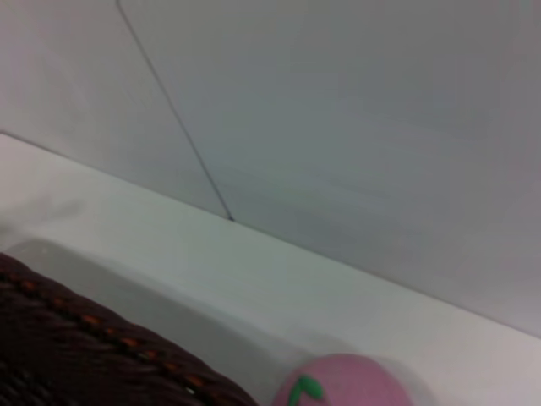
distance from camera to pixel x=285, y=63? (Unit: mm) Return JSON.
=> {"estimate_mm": 180}
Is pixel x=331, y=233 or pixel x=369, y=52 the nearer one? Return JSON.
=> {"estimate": "pixel x=369, y=52"}
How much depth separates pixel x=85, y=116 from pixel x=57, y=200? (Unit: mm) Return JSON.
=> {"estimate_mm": 73}
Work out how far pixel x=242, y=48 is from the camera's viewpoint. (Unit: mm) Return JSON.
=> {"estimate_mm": 186}
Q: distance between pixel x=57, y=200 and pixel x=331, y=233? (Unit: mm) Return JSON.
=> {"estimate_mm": 226}
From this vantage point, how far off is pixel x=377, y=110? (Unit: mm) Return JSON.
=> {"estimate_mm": 175}
